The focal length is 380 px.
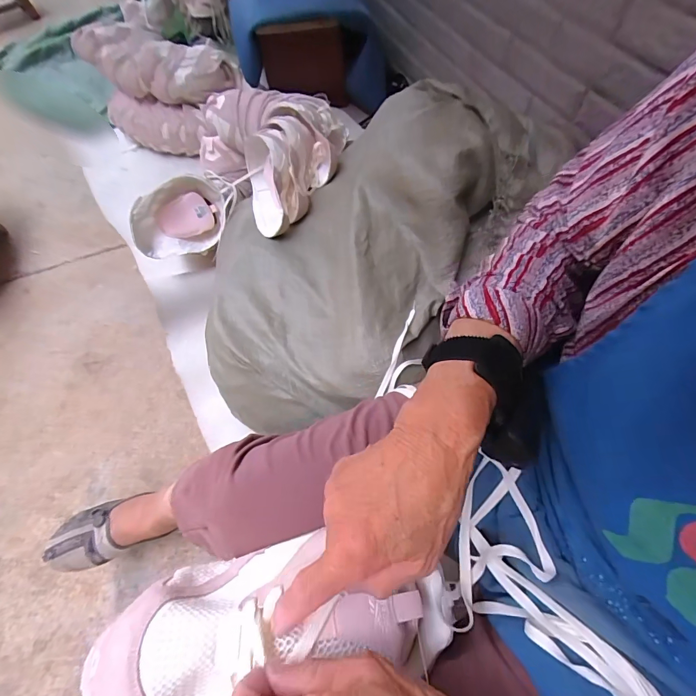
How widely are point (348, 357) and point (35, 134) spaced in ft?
4.814

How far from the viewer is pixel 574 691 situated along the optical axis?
0.249m

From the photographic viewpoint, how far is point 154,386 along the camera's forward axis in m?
0.825

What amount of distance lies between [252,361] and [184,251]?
0.391m

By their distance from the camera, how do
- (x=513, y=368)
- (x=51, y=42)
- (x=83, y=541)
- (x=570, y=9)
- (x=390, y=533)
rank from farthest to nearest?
(x=51, y=42) → (x=570, y=9) → (x=83, y=541) → (x=513, y=368) → (x=390, y=533)

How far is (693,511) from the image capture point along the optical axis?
0.206 meters

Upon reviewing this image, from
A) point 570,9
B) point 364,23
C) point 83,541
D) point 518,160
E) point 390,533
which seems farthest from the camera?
point 364,23

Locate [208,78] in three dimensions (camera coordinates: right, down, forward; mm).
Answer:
(-433, -838, 1183)

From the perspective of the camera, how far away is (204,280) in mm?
855

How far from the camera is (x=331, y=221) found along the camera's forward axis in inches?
28.20

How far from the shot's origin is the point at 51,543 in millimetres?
558

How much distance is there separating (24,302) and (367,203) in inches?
36.26

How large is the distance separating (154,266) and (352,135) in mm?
811

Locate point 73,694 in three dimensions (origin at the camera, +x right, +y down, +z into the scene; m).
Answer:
(-0.406, 0.511, 0.563)

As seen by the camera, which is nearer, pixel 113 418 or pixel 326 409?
pixel 326 409

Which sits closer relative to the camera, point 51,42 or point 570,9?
point 570,9

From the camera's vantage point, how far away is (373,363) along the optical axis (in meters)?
0.533

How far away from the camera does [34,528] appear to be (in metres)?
0.679

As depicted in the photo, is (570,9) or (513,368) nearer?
(513,368)

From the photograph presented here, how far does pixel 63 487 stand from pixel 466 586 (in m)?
0.757

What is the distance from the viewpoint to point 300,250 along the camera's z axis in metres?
0.722

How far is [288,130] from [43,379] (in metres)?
0.750

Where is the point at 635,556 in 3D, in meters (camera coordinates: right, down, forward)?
(0.172, 0.125, 0.228)
